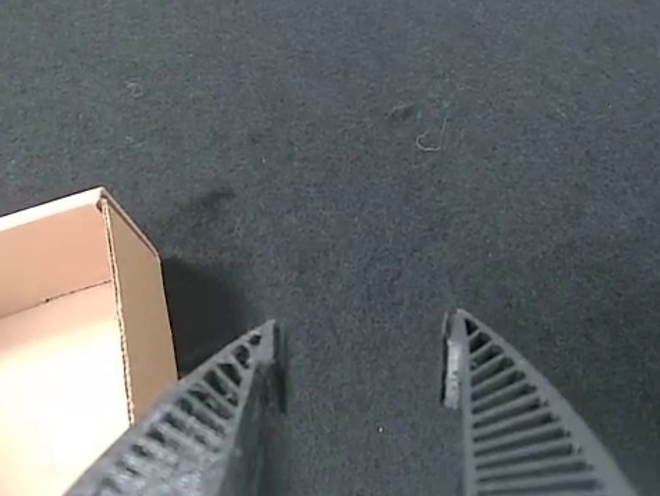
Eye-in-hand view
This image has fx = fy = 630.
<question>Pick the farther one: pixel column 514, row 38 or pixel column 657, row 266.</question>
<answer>pixel column 514, row 38</answer>
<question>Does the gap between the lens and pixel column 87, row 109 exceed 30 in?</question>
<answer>no</answer>
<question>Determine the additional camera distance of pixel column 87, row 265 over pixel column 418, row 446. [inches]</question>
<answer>approximately 1.5 in</answer>
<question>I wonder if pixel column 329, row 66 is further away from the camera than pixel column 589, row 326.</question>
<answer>yes</answer>
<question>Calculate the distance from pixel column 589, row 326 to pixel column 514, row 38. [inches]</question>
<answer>approximately 5.4 in</answer>
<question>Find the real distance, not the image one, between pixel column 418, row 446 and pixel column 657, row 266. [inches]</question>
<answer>approximately 4.2 in</answer>
